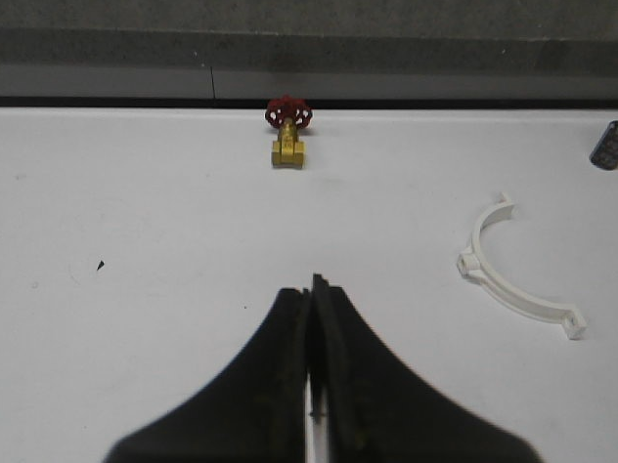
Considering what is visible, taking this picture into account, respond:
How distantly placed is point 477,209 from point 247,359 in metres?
0.44

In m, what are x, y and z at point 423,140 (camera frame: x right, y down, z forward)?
(0.133, -0.106, 0.550)

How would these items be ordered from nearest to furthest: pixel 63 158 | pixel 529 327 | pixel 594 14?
pixel 529 327 < pixel 63 158 < pixel 594 14

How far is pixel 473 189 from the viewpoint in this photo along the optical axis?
50.1 centimetres

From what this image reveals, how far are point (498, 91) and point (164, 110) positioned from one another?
402 millimetres

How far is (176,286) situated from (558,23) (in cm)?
50.5

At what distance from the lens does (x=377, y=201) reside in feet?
1.58

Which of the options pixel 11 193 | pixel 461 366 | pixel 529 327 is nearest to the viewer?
pixel 461 366

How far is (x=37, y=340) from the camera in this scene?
36.6 centimetres

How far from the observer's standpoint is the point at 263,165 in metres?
0.51

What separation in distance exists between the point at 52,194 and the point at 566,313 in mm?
472

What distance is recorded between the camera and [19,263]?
41.1 centimetres

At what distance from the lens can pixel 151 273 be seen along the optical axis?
41.1cm

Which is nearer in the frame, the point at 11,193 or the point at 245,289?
the point at 245,289

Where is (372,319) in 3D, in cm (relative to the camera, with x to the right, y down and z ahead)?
(5.1, 7.2, 39.3)

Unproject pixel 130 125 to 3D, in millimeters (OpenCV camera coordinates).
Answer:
(-202, -120, 541)

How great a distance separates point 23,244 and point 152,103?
0.753 feet

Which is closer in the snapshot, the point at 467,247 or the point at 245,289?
the point at 245,289

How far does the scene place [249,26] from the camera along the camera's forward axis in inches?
20.17

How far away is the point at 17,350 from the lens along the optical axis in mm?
360

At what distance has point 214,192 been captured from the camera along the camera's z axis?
1.575 feet

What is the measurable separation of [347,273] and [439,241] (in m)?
0.10
